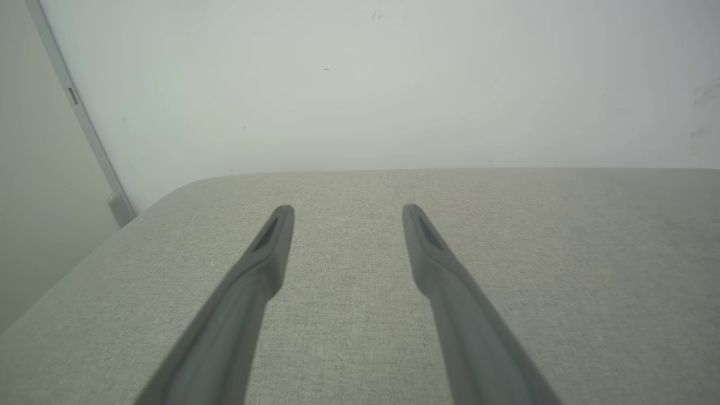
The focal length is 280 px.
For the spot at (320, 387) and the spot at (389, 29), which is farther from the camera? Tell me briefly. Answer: The spot at (389, 29) is the farther one.
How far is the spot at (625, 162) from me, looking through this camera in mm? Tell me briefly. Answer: 630 millimeters or so.
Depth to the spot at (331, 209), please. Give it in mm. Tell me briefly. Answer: Maybe 372 millimeters.
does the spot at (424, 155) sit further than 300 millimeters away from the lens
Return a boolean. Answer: true
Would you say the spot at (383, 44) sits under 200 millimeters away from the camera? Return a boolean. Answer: false
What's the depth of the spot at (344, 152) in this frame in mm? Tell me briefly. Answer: 662 millimeters, roughly.
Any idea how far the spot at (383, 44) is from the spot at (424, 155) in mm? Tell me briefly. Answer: Close to 258 millimeters.
